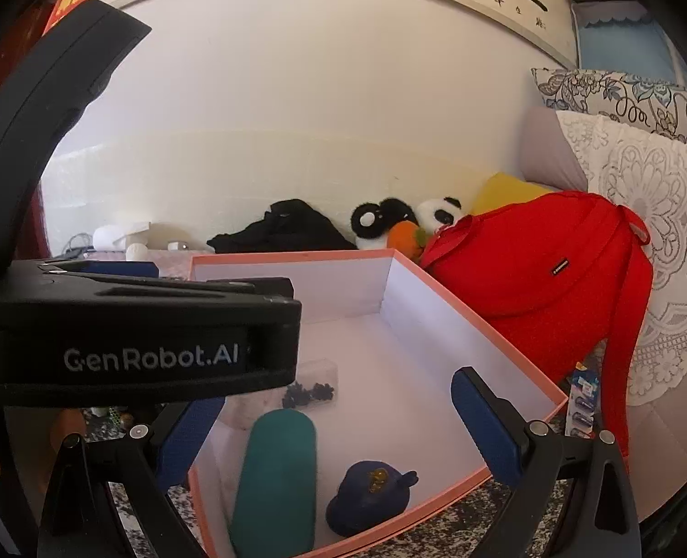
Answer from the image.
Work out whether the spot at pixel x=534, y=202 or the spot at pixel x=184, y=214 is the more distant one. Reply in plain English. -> Of the spot at pixel x=534, y=202 and the spot at pixel x=184, y=214, the one with the larger depth is the spot at pixel x=184, y=214.
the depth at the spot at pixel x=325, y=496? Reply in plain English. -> The depth at the spot at pixel x=325, y=496 is 201 mm.
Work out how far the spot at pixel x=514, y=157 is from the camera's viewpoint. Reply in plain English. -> Relative to the camera, the spot at pixel x=514, y=157 sits at a depth of 666 mm.
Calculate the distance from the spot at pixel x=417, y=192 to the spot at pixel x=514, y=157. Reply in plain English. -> From the spot at pixel x=417, y=192 to the spot at pixel x=514, y=157 it is 345 mm.
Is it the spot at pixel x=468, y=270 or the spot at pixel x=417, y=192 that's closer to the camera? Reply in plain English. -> In this photo, of the spot at pixel x=468, y=270 and the spot at pixel x=417, y=192, the one closer to the camera is the spot at pixel x=468, y=270.
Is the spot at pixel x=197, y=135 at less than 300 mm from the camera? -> No
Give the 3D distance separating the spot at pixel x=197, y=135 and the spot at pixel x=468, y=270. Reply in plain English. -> Measured point to point, the spot at pixel x=197, y=135 and the spot at pixel x=468, y=270 are 686 mm apart.
